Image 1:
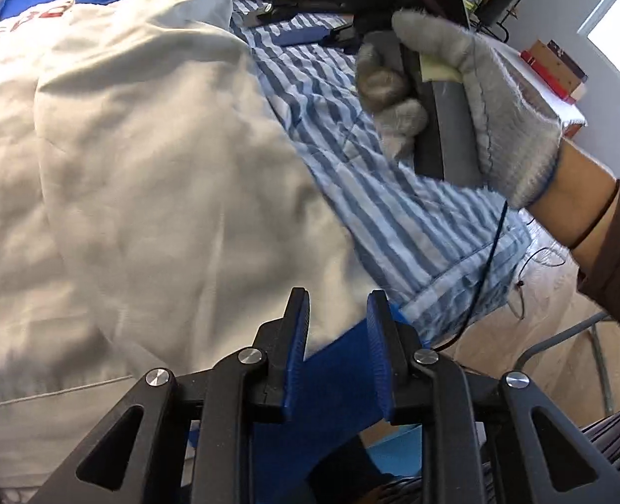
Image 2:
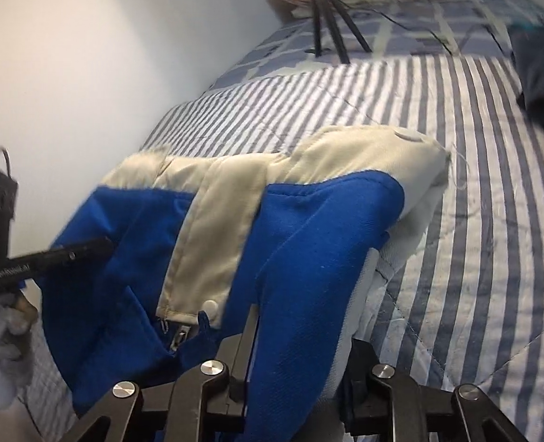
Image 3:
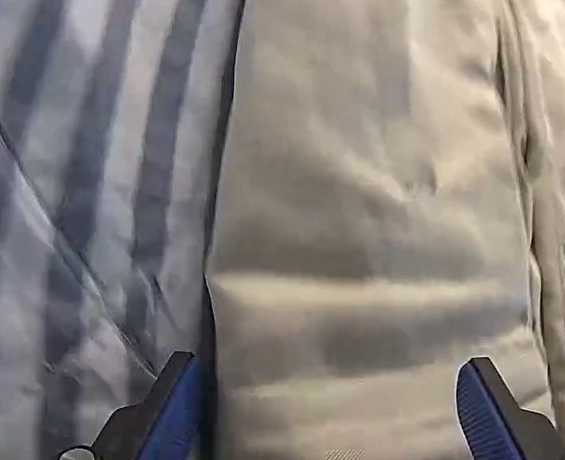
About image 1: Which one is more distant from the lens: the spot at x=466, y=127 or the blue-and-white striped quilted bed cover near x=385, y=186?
The blue-and-white striped quilted bed cover near x=385, y=186.
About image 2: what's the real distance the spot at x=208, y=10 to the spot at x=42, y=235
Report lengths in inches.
Approx. 26 inches.
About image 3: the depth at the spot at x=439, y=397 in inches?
Approx. 6 inches.
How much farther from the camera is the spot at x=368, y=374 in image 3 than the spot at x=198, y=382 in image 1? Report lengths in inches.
2 inches.
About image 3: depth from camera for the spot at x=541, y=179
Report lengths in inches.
Approx. 9 inches.
